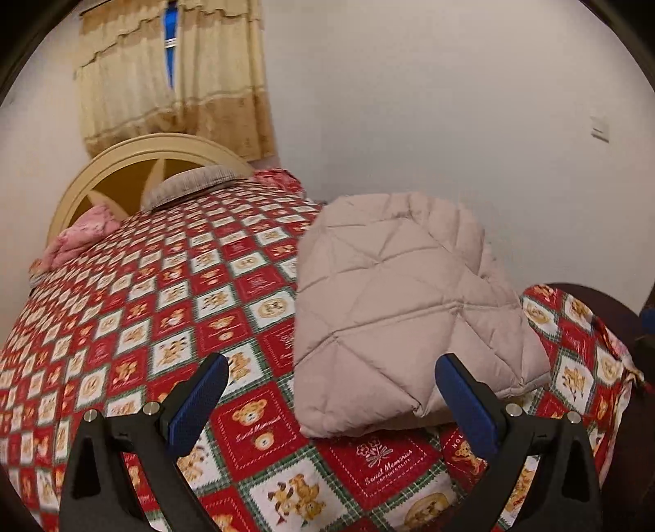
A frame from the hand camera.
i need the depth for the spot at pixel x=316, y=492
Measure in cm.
about 15.7 centimeters
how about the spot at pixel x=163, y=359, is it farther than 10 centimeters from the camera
yes
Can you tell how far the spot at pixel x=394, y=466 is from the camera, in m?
about 0.170 meters
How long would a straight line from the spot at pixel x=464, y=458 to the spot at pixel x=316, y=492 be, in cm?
about 13.1 centimeters
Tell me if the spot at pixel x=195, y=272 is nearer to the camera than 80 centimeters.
yes
